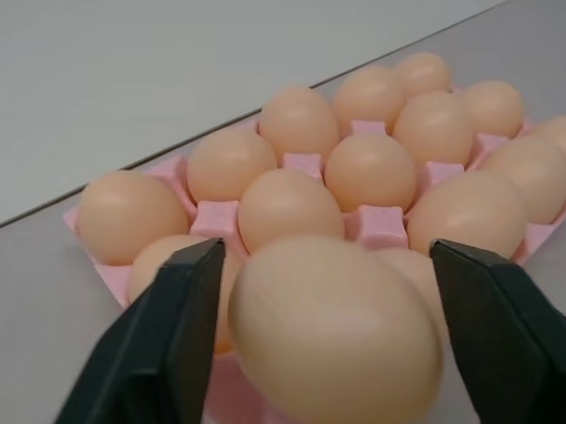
(1) Does pixel <71, 312> or pixel <434, 386> sit farther from the camera?
Solution: Pixel <71, 312>.
(2) Can you tell how far pixel <170, 348> is from the camera? (Unit: metres)
Solution: 0.062m.
(3) what depth is pixel <378, 91> at
(Unit: metres)
Solution: 0.206m.
(4) Which has the larger depth value, pixel <375, 58> or pixel <292, 342>?
Solution: Pixel <375, 58>.
(5) depth of pixel <401, 394>
(Unit: metres)
Solution: 0.079m.
